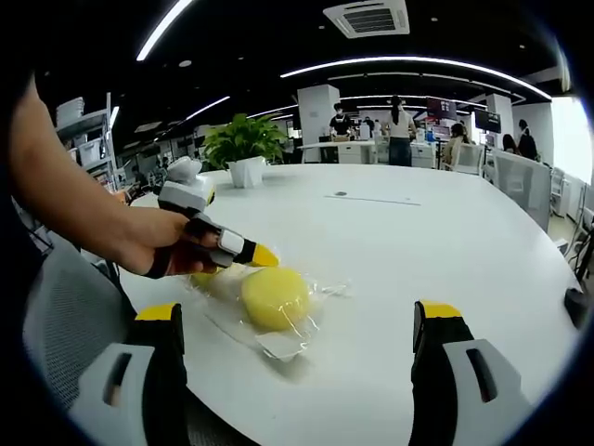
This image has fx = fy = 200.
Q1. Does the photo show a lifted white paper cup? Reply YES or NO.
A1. NO.

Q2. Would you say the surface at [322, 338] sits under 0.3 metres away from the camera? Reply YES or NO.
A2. YES.

